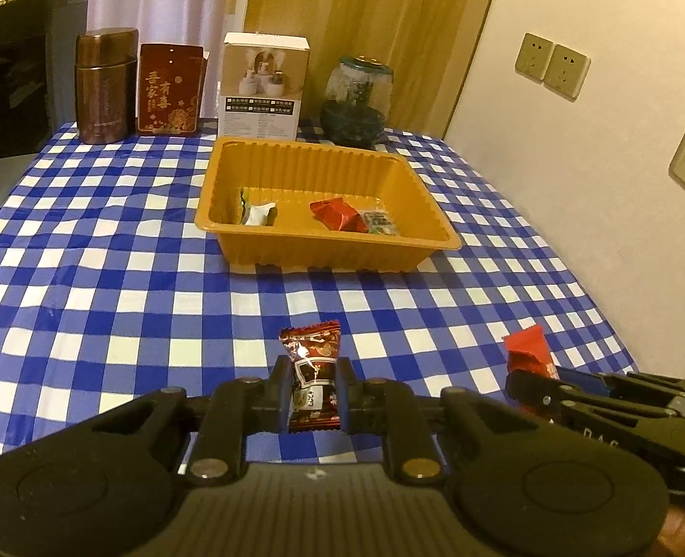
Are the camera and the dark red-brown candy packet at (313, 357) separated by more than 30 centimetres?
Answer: no
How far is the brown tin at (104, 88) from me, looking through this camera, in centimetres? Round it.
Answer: 42 centimetres
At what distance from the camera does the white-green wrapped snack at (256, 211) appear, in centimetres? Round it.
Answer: 40 centimetres
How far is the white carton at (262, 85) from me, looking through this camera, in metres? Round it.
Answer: 0.49 metres
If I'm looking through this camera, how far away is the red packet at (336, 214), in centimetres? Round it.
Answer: 42 centimetres
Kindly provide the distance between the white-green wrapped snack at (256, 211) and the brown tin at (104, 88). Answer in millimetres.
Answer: 354 millimetres
